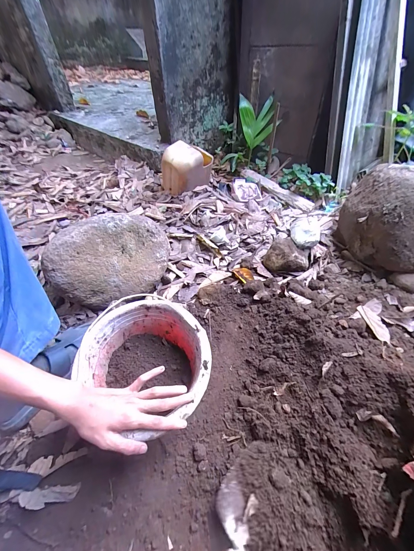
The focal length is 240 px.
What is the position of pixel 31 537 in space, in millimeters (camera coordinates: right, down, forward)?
(-292, 436, 396)

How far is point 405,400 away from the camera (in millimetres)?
409

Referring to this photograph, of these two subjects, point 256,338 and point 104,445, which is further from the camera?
point 256,338

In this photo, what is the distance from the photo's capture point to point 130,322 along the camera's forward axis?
538 mm

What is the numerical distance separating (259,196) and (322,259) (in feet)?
1.28

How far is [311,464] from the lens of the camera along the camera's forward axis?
0.43 m

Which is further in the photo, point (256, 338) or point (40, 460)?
point (256, 338)

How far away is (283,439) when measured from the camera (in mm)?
462

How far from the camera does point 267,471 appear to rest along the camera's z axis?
0.42 meters

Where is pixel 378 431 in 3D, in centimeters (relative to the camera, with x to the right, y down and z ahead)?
(30.6, 27.9, 42.5)

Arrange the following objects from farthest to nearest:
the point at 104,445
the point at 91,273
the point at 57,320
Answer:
the point at 91,273
the point at 57,320
the point at 104,445

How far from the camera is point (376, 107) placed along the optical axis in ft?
3.50

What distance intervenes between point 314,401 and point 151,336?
37.8 cm

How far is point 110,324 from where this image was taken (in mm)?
504

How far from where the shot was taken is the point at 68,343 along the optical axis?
0.56m

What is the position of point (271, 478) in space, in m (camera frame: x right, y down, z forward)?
(0.112, 0.353, 0.414)

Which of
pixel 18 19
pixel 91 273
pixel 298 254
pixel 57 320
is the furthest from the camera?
pixel 18 19

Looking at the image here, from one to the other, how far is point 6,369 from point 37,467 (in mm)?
235

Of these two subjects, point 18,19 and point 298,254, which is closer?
point 298,254

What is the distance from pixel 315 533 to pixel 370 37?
1345 mm

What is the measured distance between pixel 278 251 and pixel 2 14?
223.8 cm

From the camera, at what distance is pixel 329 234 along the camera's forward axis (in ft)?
3.06

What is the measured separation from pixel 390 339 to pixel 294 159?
90.5 centimetres
